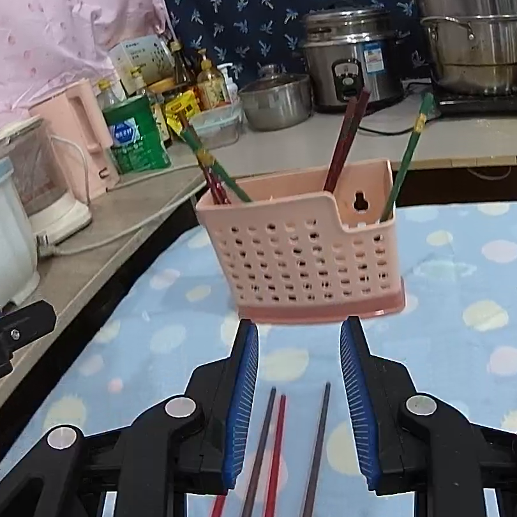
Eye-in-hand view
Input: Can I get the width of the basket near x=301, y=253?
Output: 0.178 metres
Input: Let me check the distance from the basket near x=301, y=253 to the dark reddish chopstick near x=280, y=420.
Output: 0.154 metres
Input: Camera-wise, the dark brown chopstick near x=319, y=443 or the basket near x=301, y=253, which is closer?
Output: the dark brown chopstick
